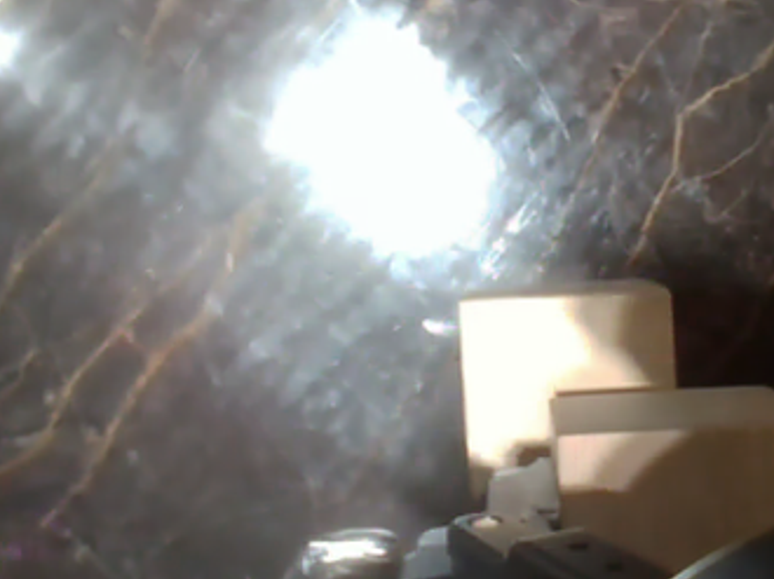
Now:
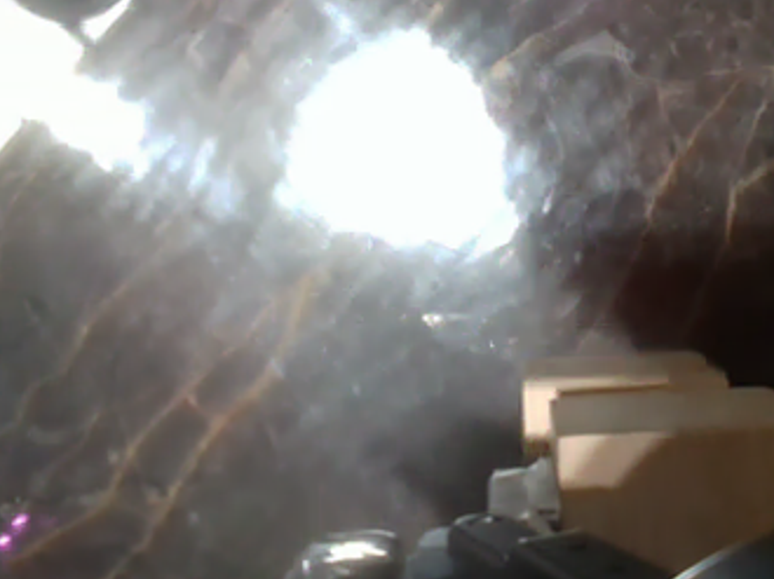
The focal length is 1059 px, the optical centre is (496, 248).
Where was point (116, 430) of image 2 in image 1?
[50, 371]
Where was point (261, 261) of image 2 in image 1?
[195, 197]
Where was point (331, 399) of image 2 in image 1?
[270, 337]
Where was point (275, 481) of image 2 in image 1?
[214, 422]
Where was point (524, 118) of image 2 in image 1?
[462, 47]
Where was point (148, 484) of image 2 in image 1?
[86, 423]
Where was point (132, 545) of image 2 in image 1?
[71, 485]
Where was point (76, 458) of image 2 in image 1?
[9, 401]
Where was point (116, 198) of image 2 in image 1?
[45, 134]
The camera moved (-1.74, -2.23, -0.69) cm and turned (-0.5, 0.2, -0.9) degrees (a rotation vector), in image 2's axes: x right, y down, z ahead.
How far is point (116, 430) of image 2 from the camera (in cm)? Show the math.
Match in image 1: (50, 371)
Lens distortion: small
Without the rotation = (50, 371) rotated by (0.5, -0.2, 0.9) degrees = (44, 355)
Parallax in y = 355 - 430 = -75 px
Pixels from centre = 355 - 248 = 107 px
Depth = (focal length * move down - pixels from centre * move ahead) / parallax = (1059 * (-2.23) - 107 * (-0.69)) / (-75) = (-2361.57 - (-73.83)) / (-75) = -2287.74 / (-75) = 30.5 cm
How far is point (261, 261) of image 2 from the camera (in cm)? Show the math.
Match in image 1: (195, 197)
Lens distortion: small
Without the rotation = (195, 197) rotated by (0.5, -0.2, 0.9) degrees = (192, 183)
Parallax in y = 183 - 261 = -78 px
Pixels from centre = 183 - 248 = -65 px
Depth = (focal length * move down - pixels from centre * move ahead) / parallax = (1059 * (-2.23) - (-65) * (-0.69)) / (-78) = (-2361.57 - 44.85) / (-78) = -2406.42 / (-78) = 30.9 cm
